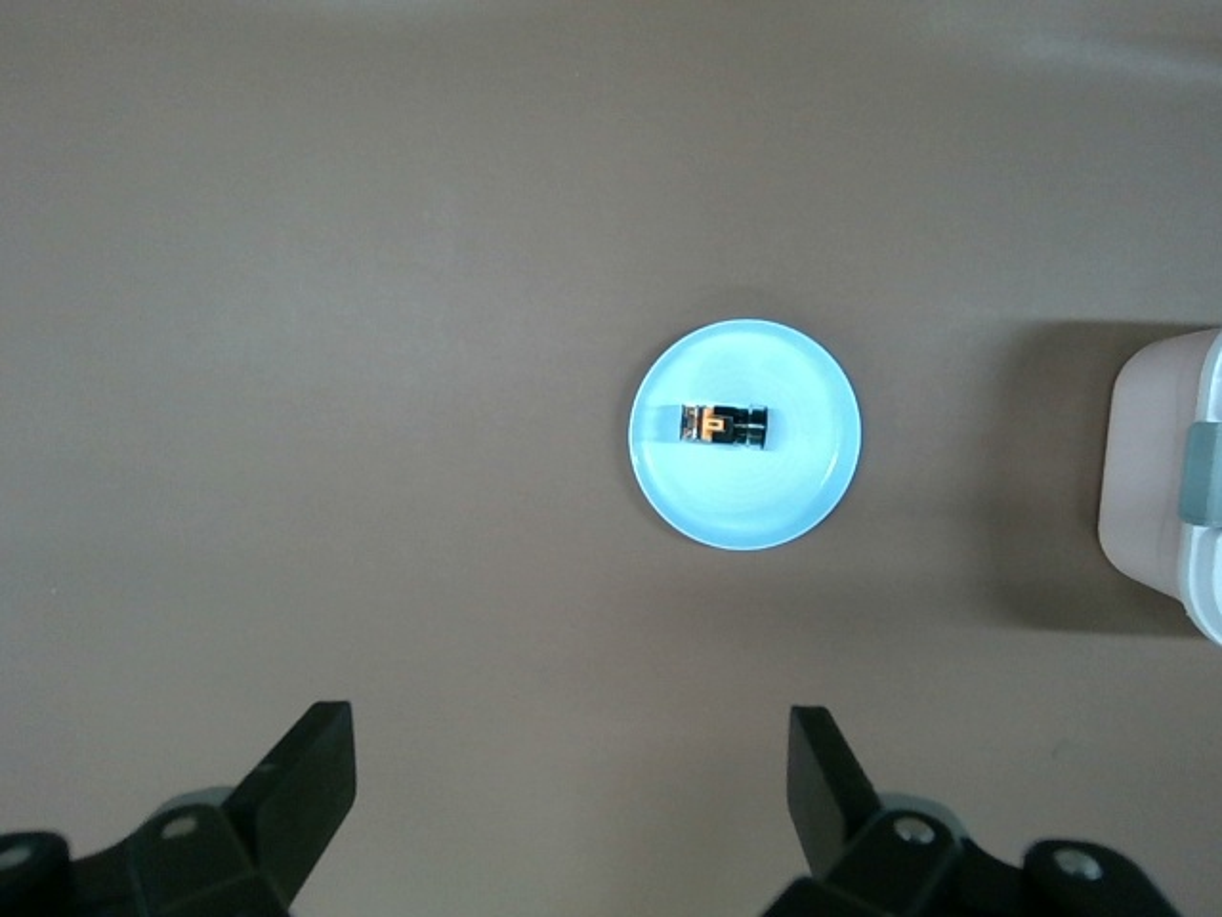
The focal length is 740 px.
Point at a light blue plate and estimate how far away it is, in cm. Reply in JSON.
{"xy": [736, 497], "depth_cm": 61.2}
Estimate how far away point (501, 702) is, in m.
0.64
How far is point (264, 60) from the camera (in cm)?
59.4
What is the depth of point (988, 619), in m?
0.62
